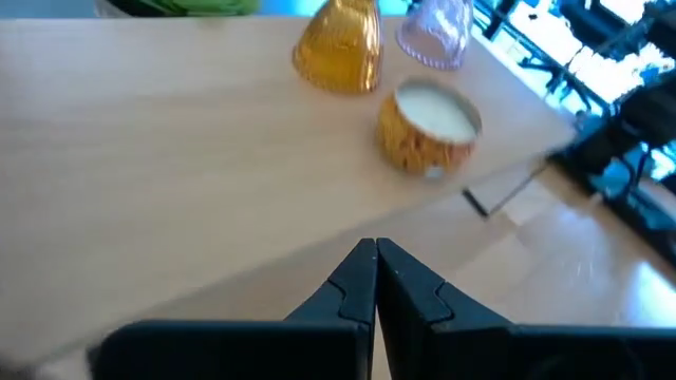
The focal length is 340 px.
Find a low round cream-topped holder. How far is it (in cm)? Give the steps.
Position in the image: (426, 152)
Edge pixels: (380, 109), (473, 147)
Apparent size = √((473 - 380)² + (147 - 109)²) = 100 px
Physical size ≈ 5.8 cm
Distance from the camera = focal length × physical size / apparent size = 340 × 5.8 / 100 = 19.7 cm
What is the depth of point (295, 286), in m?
0.30
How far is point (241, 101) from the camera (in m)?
0.21
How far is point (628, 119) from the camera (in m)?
0.45
